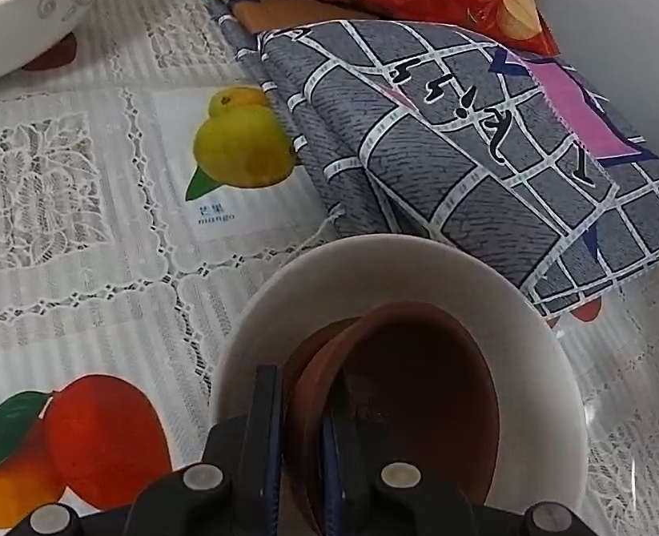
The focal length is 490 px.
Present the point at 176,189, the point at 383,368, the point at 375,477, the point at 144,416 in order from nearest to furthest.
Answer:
the point at 375,477 < the point at 383,368 < the point at 144,416 < the point at 176,189

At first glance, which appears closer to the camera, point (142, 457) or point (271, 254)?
point (142, 457)

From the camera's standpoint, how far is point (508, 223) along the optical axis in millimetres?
170

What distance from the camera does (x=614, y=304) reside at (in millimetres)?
262

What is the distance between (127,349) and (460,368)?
116 mm

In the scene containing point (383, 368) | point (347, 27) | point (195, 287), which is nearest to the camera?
point (383, 368)

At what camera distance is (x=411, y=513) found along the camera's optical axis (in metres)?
0.068

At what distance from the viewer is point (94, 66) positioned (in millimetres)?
241

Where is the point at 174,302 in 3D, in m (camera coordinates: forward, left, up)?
(0.184, 0.060, -0.014)

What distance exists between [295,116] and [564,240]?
0.134 meters

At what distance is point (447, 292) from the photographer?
6.44 inches

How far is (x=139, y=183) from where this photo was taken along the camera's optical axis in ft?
0.685

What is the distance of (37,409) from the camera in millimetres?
146

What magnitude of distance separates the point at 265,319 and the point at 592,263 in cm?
20.2

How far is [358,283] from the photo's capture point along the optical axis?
0.153m

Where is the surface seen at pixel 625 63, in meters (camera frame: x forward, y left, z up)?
(0.421, -0.317, 0.212)

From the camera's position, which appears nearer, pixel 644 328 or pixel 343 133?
pixel 343 133

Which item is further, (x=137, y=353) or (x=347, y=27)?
(x=347, y=27)

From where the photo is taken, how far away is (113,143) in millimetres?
210

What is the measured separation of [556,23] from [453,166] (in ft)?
1.433

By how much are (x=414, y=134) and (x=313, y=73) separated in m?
0.057

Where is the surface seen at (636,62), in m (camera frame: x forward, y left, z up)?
(0.409, -0.324, 0.210)

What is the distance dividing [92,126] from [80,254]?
0.228ft
